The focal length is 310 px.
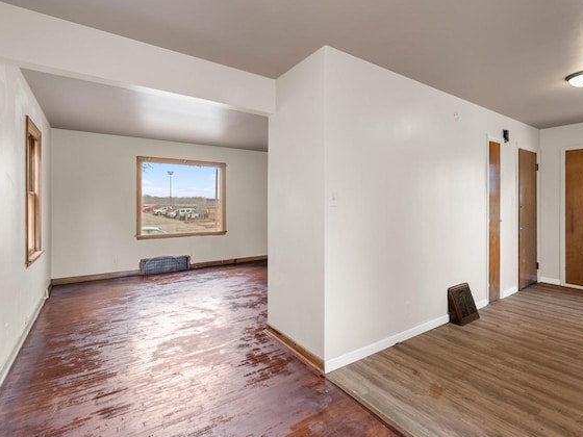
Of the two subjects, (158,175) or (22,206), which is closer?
(22,206)

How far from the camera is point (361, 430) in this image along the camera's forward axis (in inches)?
72.8

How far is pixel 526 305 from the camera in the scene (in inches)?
159

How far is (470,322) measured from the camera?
3.47 meters

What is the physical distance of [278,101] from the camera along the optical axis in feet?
9.87

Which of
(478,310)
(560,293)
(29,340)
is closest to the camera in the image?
(29,340)

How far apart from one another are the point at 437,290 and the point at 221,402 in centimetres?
245

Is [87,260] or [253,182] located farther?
[253,182]

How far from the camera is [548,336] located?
10.1 ft

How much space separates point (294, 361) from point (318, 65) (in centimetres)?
244

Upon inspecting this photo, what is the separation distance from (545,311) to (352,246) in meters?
2.98

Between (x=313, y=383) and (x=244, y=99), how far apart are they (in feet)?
8.09

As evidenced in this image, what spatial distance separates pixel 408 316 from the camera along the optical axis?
3.09 meters

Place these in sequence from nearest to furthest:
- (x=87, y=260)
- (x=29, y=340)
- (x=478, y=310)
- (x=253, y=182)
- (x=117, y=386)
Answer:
(x=117, y=386), (x=29, y=340), (x=478, y=310), (x=87, y=260), (x=253, y=182)

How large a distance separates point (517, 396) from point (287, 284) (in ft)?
6.16

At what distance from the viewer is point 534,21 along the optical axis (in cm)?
211

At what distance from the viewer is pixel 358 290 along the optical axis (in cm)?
269

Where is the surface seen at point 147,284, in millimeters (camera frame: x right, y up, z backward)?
(-2387, -1099, -5237)

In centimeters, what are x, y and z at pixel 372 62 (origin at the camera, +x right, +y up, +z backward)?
(70, 134, -270)

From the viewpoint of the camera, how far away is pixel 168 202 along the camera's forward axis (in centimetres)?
632

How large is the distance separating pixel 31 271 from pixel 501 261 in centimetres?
584

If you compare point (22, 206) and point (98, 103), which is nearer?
point (22, 206)

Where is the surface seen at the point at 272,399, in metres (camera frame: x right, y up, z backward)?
(-0.13, -1.24, -2.15)
